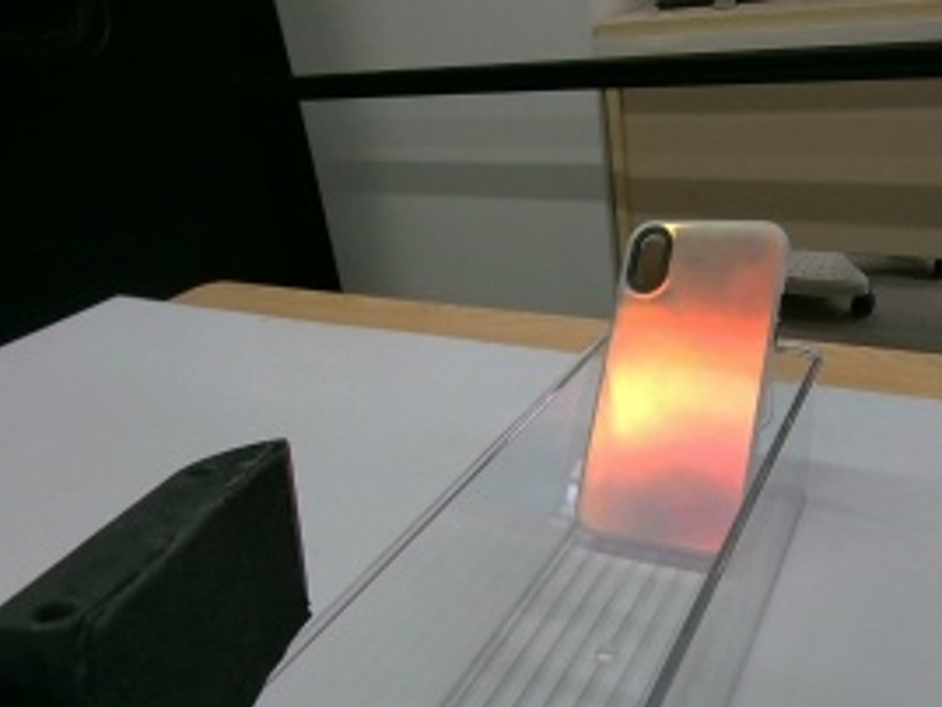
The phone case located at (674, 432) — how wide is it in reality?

Approx. 0.069 meters.

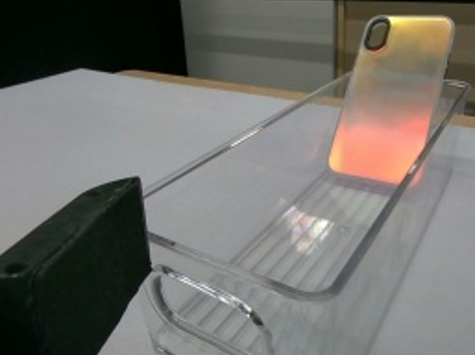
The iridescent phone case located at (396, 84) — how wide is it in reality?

Approx. 0.068 meters.

